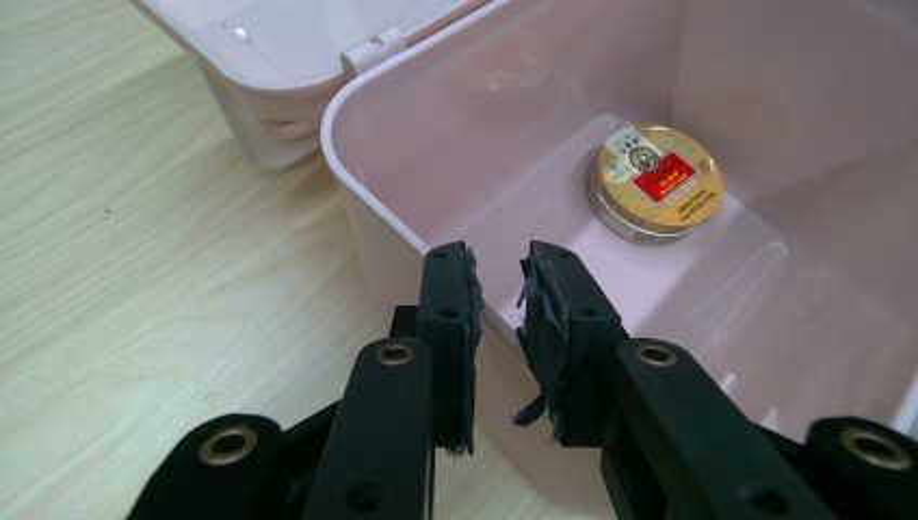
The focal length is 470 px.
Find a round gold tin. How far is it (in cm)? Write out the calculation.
Position in the image: (659, 185)
Endpoints: (607, 139), (695, 226)
Size in pixels = √((695 − 607)² + (226 − 139)²) = 124 px
Actual size ≈ 6.8 cm
Depth = focal length × actual size / size in pixels = 470 × 6.8 / 124 = 25.8 cm
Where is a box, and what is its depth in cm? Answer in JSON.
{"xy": [466, 128], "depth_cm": 20.3}
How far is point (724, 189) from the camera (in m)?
0.284
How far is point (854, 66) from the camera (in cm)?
20.3
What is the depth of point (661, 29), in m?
0.245
